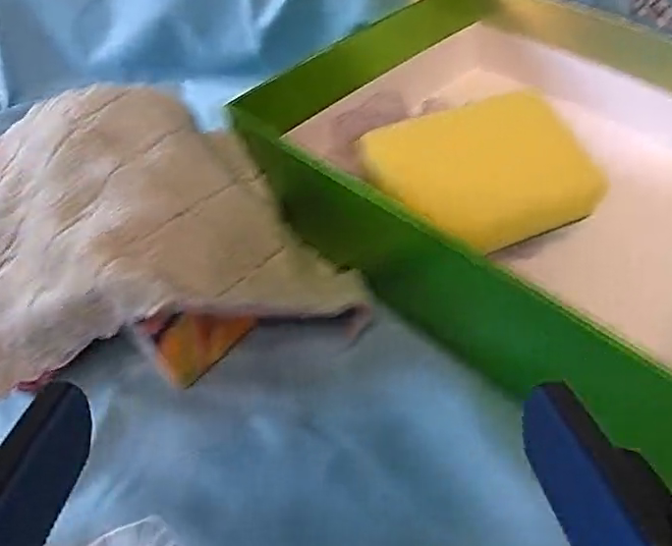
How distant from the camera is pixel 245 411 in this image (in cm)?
25.0

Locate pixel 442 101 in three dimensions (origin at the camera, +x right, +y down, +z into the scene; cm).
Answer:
(7.1, -11.2, 38.0)

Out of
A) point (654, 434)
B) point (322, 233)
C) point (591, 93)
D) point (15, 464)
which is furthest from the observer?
point (591, 93)

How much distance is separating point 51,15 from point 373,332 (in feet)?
1.298

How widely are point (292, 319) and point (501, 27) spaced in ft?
0.785

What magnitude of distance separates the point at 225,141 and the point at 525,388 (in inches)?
6.79

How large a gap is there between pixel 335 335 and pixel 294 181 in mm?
71

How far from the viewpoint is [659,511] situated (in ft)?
0.242

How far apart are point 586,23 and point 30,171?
308mm

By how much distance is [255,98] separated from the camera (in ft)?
0.954

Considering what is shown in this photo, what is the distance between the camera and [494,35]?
37.2 cm

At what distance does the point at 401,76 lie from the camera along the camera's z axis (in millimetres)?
356

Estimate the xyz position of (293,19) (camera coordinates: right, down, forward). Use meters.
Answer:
(-0.028, -0.172, 0.384)

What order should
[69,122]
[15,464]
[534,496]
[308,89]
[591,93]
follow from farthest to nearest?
[591,93] > [308,89] > [69,122] > [534,496] > [15,464]

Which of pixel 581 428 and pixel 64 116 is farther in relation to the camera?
pixel 64 116

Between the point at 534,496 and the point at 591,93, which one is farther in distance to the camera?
the point at 591,93

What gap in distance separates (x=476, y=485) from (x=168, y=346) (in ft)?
0.439

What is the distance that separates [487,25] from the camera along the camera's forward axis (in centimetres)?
37.1

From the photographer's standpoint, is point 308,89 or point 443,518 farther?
point 308,89

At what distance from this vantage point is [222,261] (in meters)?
0.218

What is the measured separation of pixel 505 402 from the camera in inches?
9.01

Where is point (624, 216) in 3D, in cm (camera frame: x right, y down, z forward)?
(15.1, -2.7, 29.0)

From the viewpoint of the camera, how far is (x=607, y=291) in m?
0.260
